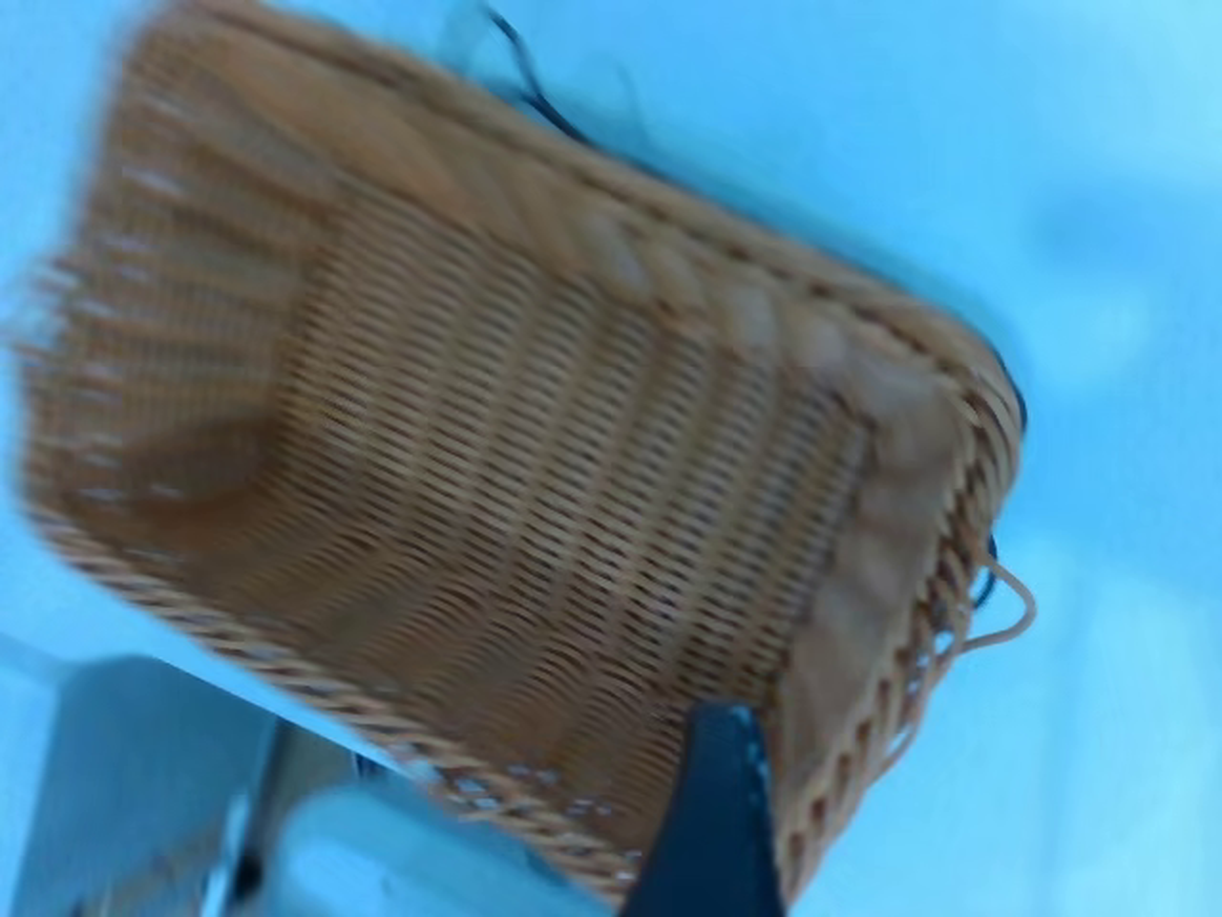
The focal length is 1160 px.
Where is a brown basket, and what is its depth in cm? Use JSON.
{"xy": [533, 461], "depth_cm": 45.5}
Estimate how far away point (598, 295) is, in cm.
43.7
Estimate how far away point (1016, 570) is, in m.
0.411
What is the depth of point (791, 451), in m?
0.419
